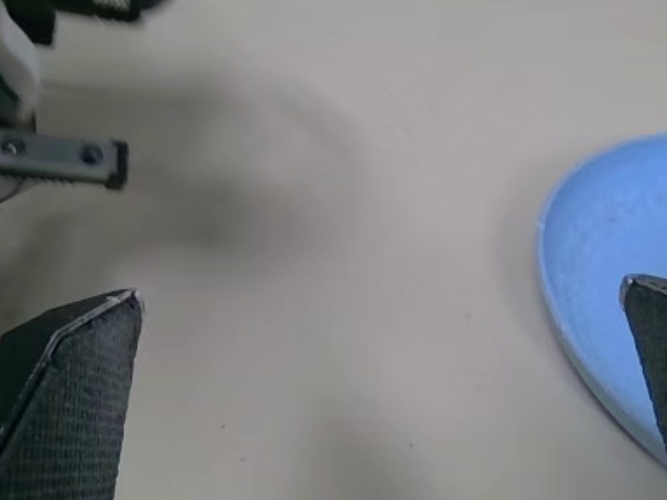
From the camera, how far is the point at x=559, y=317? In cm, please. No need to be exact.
Approx. 22 centimetres
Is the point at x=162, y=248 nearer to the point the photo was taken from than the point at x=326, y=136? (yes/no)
Yes
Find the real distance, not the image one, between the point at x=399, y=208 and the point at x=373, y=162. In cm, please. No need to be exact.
Approx. 3 centimetres
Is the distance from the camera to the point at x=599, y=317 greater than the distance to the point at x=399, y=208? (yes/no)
No
